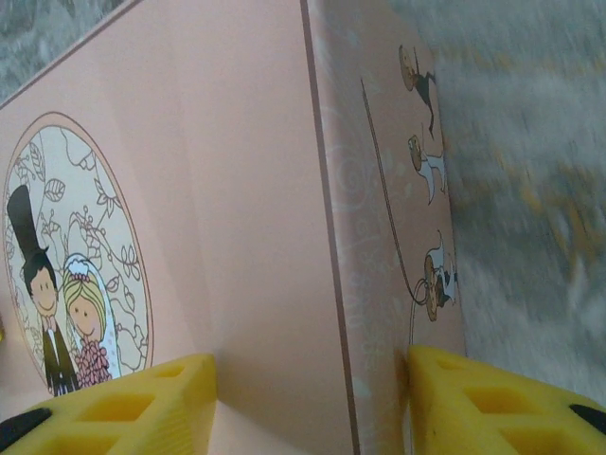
The spot at pixel (x=409, y=114) is it farther from camera than the spot at pixel (x=238, y=135)? Yes.
The spot at pixel (x=504, y=233) is how far from the camera? 5.0 inches.
How far off is the spot at pixel (x=294, y=330) from the spot at pixel (x=409, y=114)? 2.7 inches.
What's the depth of the spot at pixel (x=294, y=330) in this frame? 3.1 inches.
How far is the spot at pixel (x=591, y=154) from me, looking through this camera? 4.4 inches.
How far off is the spot at pixel (x=589, y=278) from whoever took this picture? 4.6 inches.
What is the depth value of the spot at pixel (x=93, y=69)? 4.4 inches.
